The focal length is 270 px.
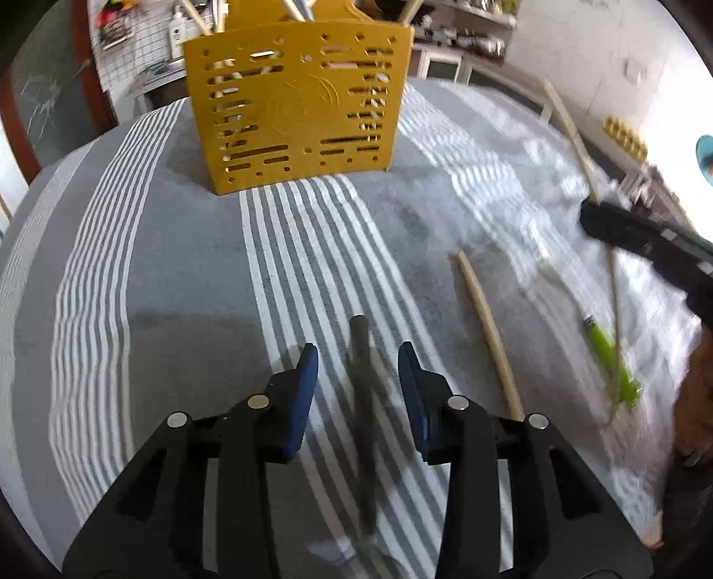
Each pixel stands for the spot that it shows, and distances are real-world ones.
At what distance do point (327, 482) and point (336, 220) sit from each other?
15.9cm

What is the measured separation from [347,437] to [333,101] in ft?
0.679

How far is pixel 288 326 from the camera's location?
5.61 inches

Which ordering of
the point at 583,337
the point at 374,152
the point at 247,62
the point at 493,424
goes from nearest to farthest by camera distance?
1. the point at 493,424
2. the point at 247,62
3. the point at 583,337
4. the point at 374,152

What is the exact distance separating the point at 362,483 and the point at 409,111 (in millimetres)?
385

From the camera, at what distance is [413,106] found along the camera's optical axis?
0.319m

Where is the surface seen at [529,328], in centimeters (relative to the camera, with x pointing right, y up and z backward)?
(11.5, -3.0, -15.5)

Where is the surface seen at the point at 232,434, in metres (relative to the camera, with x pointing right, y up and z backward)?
(-0.033, -0.041, -0.061)

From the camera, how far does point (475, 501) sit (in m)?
0.039

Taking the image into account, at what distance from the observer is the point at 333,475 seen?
0.104m

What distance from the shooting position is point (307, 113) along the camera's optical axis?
0.545 ft

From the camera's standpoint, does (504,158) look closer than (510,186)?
No

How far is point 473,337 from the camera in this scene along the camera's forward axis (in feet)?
0.490

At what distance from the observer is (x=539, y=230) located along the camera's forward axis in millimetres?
209

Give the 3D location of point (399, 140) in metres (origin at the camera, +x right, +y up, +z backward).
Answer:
(0.046, 0.150, -0.259)

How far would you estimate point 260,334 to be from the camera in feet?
0.453

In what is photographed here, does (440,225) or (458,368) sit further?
(440,225)

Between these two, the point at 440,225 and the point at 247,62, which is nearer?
the point at 247,62

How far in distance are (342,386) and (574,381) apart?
0.158 m

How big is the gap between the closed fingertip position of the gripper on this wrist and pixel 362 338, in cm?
1.5

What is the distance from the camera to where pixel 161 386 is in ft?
0.370

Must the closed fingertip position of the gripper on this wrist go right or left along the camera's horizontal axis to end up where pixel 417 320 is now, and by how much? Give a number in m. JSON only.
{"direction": "right", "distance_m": 0.035}

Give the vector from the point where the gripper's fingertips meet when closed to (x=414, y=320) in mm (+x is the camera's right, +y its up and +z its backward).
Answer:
(33, 14, -22)

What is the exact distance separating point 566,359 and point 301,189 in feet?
0.763

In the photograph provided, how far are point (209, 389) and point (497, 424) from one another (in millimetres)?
128

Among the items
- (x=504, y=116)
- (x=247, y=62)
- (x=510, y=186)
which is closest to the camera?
(x=247, y=62)

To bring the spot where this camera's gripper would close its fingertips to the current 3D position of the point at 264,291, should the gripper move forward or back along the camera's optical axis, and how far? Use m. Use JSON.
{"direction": "forward", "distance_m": 0.021}
